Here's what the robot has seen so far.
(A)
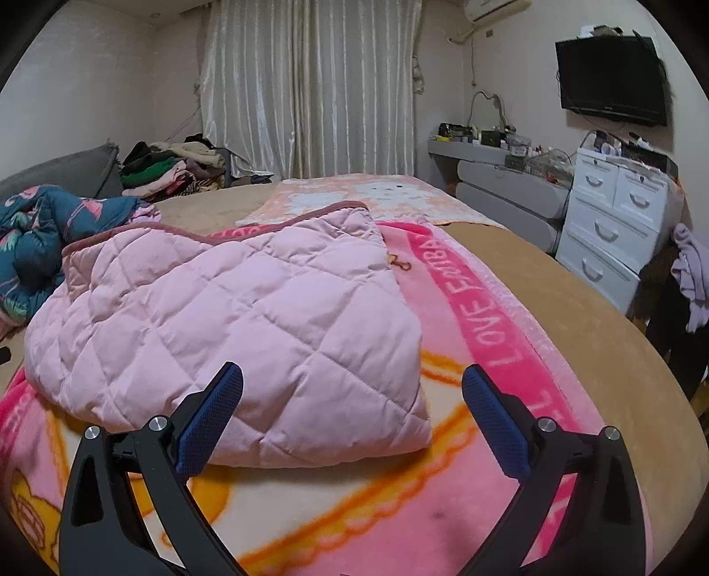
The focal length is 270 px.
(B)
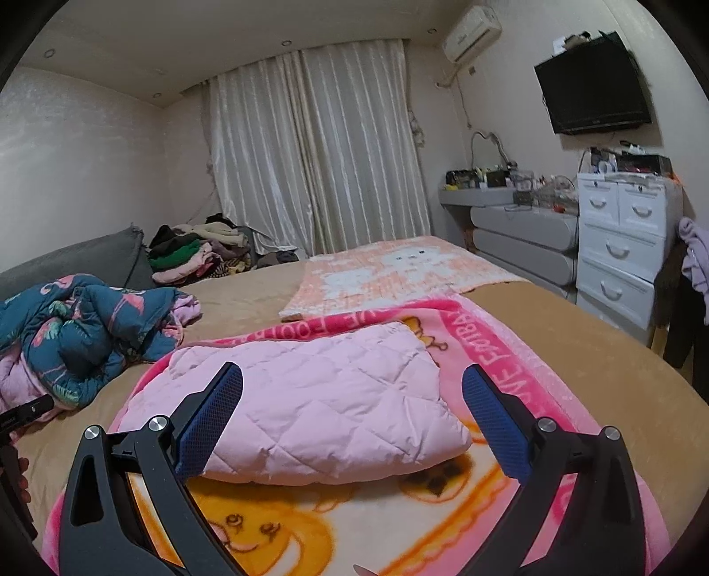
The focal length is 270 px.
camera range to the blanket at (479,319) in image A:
33cm.
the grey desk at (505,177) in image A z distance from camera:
139cm.
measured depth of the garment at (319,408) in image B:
30cm.
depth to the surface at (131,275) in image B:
153cm.
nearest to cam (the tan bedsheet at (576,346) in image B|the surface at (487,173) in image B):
The tan bedsheet at (576,346) in image B.
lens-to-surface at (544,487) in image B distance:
4cm.
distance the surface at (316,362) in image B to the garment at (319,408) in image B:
10cm.
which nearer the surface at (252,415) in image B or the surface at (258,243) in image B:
The surface at (252,415) in image B.
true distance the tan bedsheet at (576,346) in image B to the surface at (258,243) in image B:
272cm.
